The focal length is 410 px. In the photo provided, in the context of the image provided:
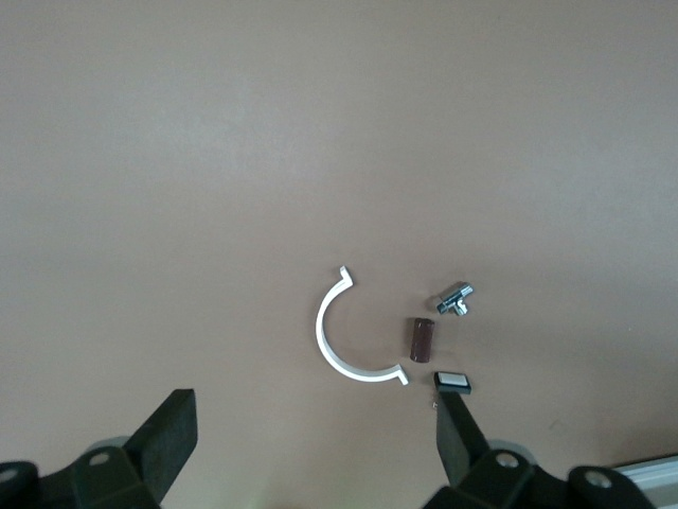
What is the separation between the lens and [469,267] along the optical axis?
60.6 cm

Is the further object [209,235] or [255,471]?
[255,471]

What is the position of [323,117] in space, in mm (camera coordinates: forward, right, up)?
(582, -27, 201)

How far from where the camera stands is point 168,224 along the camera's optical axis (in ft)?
2.03

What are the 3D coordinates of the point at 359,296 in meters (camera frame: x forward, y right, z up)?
(0.621, 0.026, -0.056)

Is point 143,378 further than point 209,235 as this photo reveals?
Yes

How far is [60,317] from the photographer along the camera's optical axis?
65.0cm

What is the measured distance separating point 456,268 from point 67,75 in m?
0.63

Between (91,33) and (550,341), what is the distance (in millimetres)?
807

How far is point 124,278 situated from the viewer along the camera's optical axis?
0.64 meters

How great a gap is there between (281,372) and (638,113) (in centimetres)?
63.6

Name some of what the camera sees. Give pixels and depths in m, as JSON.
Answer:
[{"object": "brown block", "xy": [421, 339], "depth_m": 0.602}, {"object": "metal tee fitting", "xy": [458, 301], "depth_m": 0.595}, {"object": "white curved clip", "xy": [325, 349], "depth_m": 0.614}]

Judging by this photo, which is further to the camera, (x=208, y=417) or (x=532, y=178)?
(x=208, y=417)

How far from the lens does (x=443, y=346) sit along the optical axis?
0.63 m

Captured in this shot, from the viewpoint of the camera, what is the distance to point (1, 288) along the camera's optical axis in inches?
25.49

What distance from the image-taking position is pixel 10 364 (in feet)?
2.19

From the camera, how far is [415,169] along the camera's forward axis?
0.59 meters

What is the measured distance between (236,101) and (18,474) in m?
0.56
